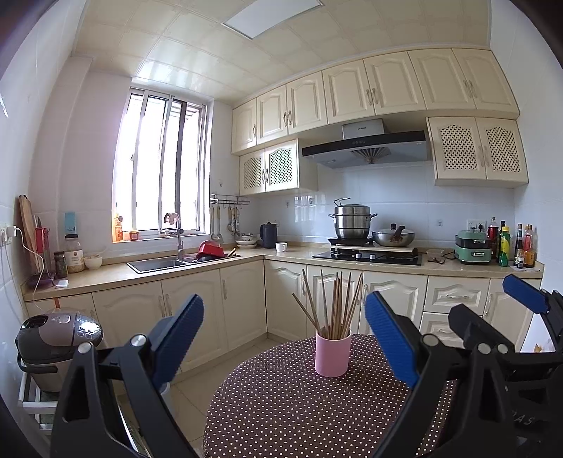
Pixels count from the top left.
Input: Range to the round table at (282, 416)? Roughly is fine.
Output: 30 centimetres.
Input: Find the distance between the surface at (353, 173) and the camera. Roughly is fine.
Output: 179 centimetres.
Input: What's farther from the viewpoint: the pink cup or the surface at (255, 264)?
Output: The surface at (255, 264).
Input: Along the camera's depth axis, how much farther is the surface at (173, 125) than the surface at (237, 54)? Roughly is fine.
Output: 46 centimetres.
